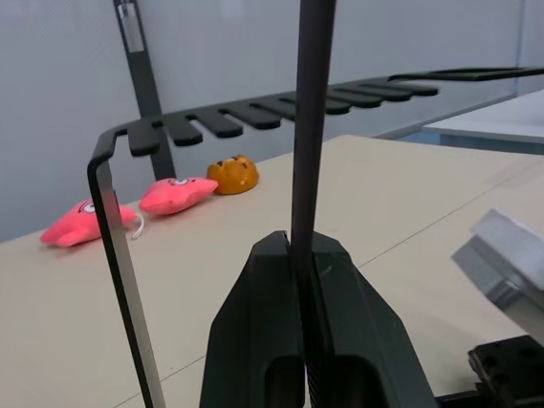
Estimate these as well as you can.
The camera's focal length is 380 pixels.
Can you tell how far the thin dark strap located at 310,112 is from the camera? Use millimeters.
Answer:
58 mm
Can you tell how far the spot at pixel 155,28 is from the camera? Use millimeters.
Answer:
709 mm
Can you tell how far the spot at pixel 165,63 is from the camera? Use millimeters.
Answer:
735 mm
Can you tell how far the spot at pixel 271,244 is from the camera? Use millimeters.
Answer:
82 mm
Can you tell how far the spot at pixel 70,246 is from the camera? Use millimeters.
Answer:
482 mm
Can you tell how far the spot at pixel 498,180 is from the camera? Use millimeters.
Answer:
500 mm
